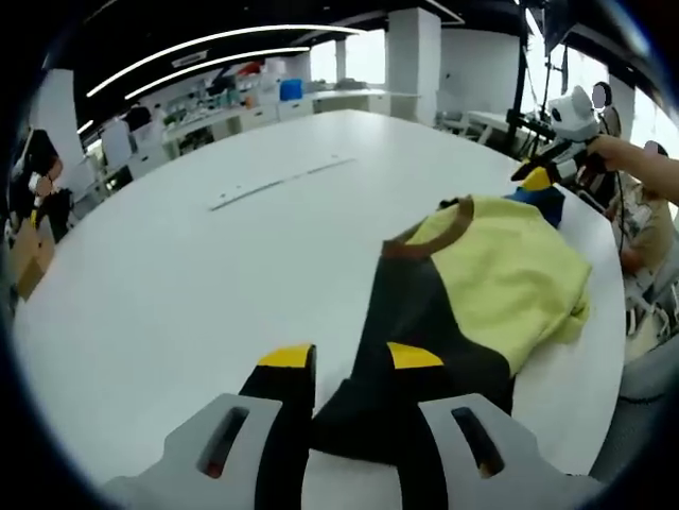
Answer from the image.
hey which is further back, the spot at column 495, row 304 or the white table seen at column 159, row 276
white table seen at column 159, row 276
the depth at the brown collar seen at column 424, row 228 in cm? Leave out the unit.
23
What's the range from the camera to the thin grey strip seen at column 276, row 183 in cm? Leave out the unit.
36
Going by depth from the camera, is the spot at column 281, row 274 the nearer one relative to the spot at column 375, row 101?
yes
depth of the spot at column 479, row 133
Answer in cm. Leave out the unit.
187
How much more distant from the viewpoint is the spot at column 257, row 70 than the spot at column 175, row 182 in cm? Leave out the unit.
379
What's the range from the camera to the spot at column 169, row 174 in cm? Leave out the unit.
49
